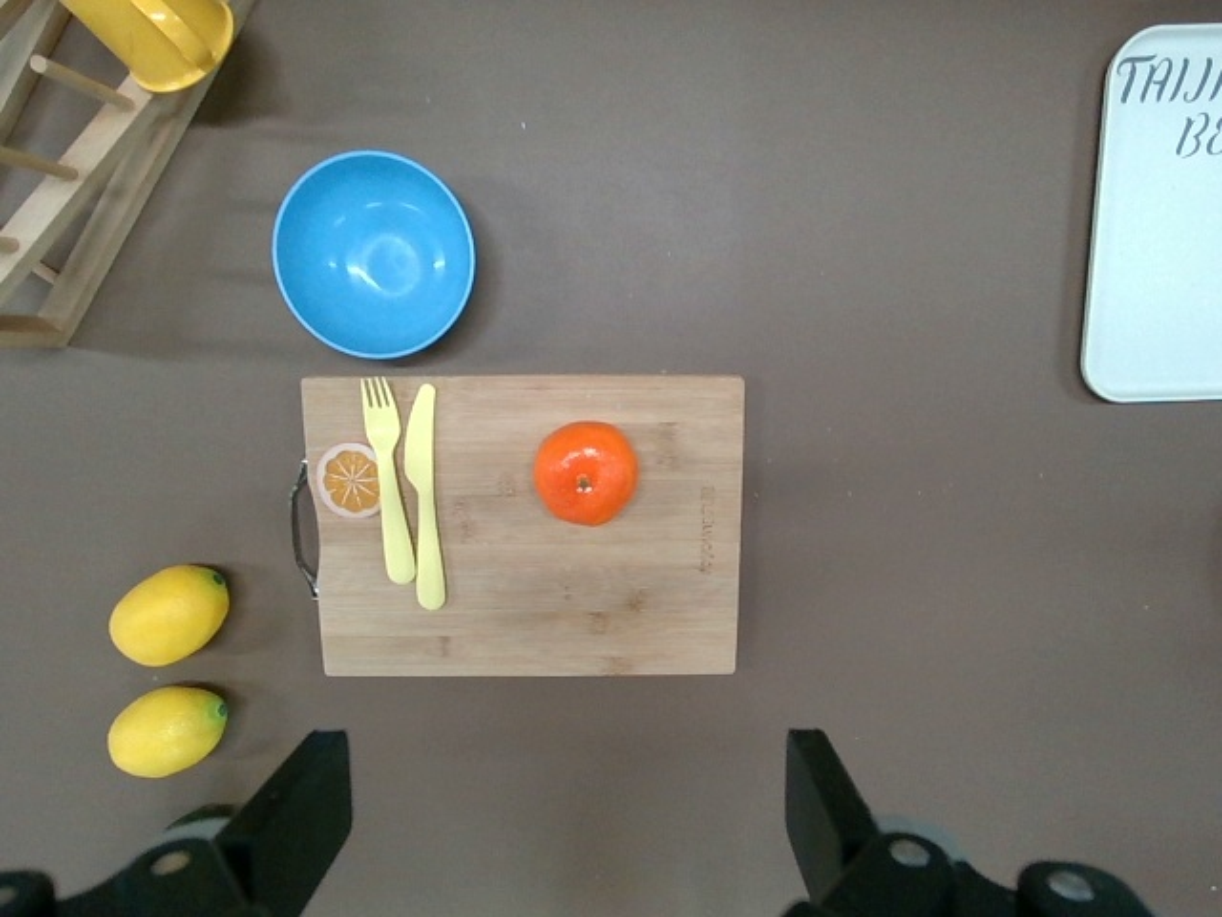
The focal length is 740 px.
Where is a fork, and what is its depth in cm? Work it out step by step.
Pixel: (384, 428)
Edge pixels: (375, 377), (405, 583)
Apparent span = sqrt((405 - 375)**2 + (583 - 377)**2) = 208 px
Real span ~ 15.7 cm
Distance from the camera = focal length * real span / apparent span = 740 * 15.7 / 208 = 55.9 cm
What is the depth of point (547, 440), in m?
0.521
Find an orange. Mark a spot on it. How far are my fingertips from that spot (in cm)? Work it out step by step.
Where the fingertips would meet: pixel (570, 747), depth ~ 16.4 cm
Orange: pixel (587, 459), depth ~ 50.1 cm
Forward = object depth - fingertip depth = 50.1 - 16.4 = 33.7 cm
Right of the fingertips ~ -1.0 cm
Down from the fingertips ~ -6.7 cm
Straight-line distance = sqrt(forward**2 + right**2 + down**2) = sqrt(33.7**2 + (-1.0)**2 + (-6.7)**2) = 34.4 cm
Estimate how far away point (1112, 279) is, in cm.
55.4
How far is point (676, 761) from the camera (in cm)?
61.8
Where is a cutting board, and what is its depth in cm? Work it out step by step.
Pixel: (625, 597)
Edge pixels: (319, 526), (739, 526)
Apparent span = 739 - 319 = 420 px
Real span ~ 32.0 cm
Distance from the camera = focal length * real span / apparent span = 740 * 32.0 / 420 = 56.4 cm
